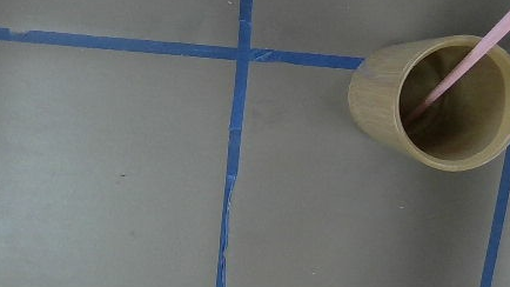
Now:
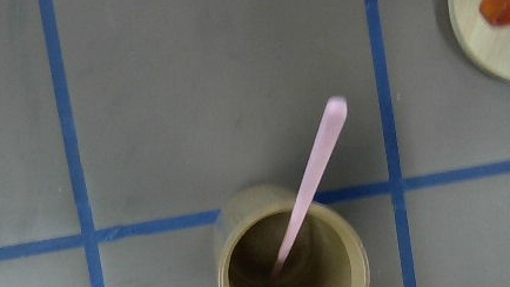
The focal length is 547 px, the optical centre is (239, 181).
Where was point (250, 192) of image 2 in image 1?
[405, 43]
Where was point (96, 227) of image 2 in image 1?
[252, 46]
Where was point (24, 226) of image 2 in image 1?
[190, 28]
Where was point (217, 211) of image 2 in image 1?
[362, 59]
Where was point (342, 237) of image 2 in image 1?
[507, 80]
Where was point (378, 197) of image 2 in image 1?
hidden
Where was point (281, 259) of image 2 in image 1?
[426, 102]
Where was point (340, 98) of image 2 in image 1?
out of view
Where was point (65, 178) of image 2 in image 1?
out of view
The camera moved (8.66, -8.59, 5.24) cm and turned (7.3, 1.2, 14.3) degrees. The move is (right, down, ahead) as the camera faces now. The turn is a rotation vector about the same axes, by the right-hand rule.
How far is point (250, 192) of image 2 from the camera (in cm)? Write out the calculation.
Match in image 1: (405, 43)
Lens distortion: small
Without the rotation = (405, 43) rotated by (-7.3, -1.2, -14.3) degrees = (359, 81)
Disparity in y = 81 - 192 = -111 px
Pixels from centre = 81 - 181 = -100 px
Depth = (focal length * move down - pixels from centre * move ahead) / disparity = (547 * (-8.59) - (-100) * 5.24) / (-111) = (-4698.73 - (-524)) / (-111) = -4174.73 / (-111) = 37.6 cm
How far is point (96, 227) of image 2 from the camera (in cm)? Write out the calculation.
Match in image 1: (252, 46)
Lens distortion: small
Without the rotation = (252, 46) rotated by (-7.3, -1.2, -14.3) degrees = (216, 120)
Disparity in x = 216 - 96 = 120 px
Pixels from centre = 216 - 239 = -23 px
Depth = (focal length * move right - pixels from centre * move ahead) / disparity = (547 * 8.66 - (-23) * 5.24) / 120 = (4737.02 - (-120.52)) / 120 = 4857.54 / 120 = 40.5 cm
